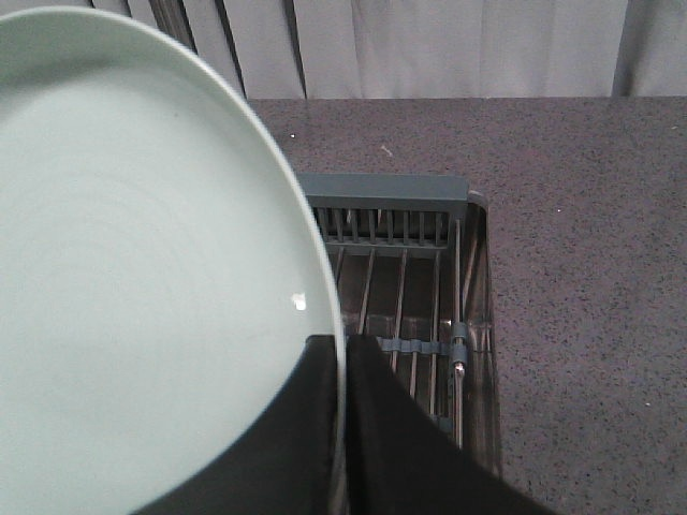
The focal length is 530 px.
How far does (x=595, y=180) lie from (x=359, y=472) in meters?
0.508

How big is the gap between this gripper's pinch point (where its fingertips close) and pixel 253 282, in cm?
4.2

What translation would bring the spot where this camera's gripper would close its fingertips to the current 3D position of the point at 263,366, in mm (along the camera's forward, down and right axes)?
(25, 3, -22)

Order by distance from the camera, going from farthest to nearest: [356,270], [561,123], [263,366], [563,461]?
[561,123] → [356,270] → [563,461] → [263,366]

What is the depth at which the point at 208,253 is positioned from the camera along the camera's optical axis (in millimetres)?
153

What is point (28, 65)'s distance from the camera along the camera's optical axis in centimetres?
16.2

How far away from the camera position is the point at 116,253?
161 mm

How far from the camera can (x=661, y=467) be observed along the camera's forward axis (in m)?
0.328

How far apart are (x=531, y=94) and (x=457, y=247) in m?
0.244

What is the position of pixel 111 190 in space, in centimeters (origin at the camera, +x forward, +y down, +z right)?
(16.1, -1.6, -7.0)

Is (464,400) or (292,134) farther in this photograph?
(292,134)

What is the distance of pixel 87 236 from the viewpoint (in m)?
0.164

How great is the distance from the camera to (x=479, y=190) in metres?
0.527

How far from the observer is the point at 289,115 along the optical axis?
65.9 centimetres

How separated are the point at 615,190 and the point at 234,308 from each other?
0.461 meters

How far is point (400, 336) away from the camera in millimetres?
456

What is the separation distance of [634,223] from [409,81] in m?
0.306

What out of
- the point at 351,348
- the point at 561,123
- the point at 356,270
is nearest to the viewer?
the point at 351,348

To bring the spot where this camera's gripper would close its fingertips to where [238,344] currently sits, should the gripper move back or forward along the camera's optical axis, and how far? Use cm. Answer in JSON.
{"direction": "forward", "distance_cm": 2.8}

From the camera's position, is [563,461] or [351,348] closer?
[351,348]

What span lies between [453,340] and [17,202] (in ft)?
1.089

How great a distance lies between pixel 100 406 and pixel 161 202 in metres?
0.063

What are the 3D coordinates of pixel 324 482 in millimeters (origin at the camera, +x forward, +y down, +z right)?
(67, 29, -2)

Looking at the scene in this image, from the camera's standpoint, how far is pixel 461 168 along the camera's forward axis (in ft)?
1.813

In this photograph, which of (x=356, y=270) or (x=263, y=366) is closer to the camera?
(x=263, y=366)

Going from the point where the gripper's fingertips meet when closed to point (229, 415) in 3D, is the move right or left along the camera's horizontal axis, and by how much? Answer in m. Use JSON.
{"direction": "left", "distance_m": 0.031}

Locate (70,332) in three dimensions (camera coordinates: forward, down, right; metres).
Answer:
(0.164, 0.027, -0.083)
